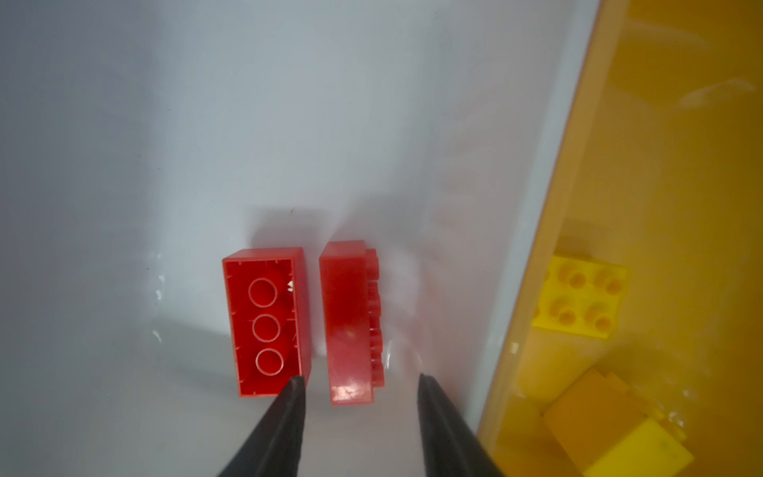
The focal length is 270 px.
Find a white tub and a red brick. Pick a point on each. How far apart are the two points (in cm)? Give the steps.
White tub: pixel (165, 123), depth ~ 12.8 cm
Red brick: pixel (351, 322), depth ~ 11.2 cm
Difference in the image plane ~ 12.2 cm
Depth difference = 12.8 - 11.2 = 1.6 cm
Distance = sqrt(difference in the image plane**2 + depth difference**2) = sqrt(12.2**2 + 1.6**2) = 12.3 cm
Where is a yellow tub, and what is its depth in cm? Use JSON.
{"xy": [680, 145], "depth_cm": 12.9}
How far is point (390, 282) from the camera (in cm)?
14.1
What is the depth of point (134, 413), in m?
0.130
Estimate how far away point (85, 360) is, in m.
0.117
